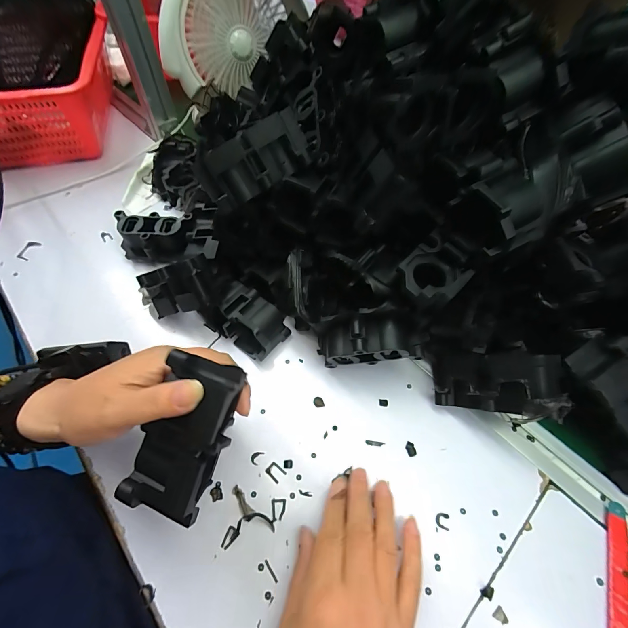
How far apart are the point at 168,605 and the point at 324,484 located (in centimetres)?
14.1

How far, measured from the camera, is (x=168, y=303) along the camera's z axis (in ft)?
1.113

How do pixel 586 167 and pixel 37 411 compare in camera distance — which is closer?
pixel 37 411

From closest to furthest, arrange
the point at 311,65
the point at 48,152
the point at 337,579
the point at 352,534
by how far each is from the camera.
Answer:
the point at 337,579, the point at 352,534, the point at 311,65, the point at 48,152

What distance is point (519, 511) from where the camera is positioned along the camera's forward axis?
0.270 metres

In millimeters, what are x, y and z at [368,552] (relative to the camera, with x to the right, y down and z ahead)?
(38, 165, 220)

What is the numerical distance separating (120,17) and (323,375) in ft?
1.907

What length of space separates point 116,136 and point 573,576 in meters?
0.962

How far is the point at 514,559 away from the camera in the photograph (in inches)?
9.89

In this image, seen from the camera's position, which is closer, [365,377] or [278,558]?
[278,558]

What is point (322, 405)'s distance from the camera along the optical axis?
12.53 inches

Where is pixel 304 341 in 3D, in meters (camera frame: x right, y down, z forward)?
(-0.011, 0.031, 0.359)

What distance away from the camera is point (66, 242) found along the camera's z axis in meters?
0.445

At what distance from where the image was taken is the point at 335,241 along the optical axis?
31.2 cm

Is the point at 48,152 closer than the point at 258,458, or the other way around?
the point at 258,458

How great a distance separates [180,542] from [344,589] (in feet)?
0.457

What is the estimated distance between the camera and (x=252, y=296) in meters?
0.335

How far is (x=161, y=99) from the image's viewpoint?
0.539 m

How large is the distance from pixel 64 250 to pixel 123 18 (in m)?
0.347

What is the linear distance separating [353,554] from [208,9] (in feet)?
2.517

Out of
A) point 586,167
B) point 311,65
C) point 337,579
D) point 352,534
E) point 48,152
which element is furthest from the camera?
point 48,152

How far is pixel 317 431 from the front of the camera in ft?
0.995

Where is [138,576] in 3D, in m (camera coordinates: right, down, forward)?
(-0.135, 0.201, 0.243)
